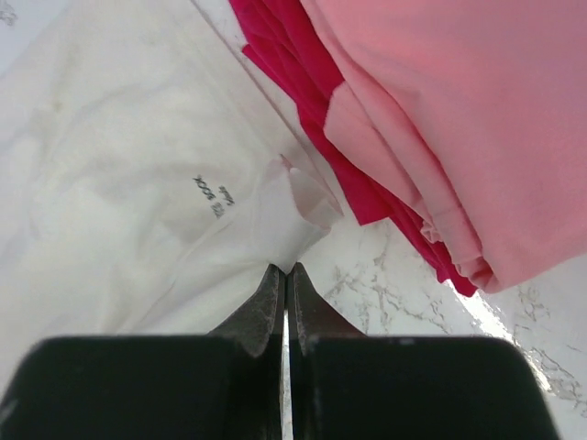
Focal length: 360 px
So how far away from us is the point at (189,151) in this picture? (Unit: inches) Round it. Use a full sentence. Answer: The distance between the lens and the point at (189,151) is 11 in.
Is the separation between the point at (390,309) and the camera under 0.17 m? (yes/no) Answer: no
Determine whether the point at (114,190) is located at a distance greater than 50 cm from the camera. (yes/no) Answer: no
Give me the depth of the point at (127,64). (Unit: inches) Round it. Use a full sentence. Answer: In camera coordinates, the point at (127,64) has a depth of 11 in.
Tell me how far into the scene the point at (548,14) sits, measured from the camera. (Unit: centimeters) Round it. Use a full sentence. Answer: Measured from the camera, the point at (548,14) is 15 cm away.
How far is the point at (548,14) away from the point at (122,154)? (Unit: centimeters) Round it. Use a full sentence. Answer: Measured point to point, the point at (548,14) and the point at (122,154) are 28 cm apart.
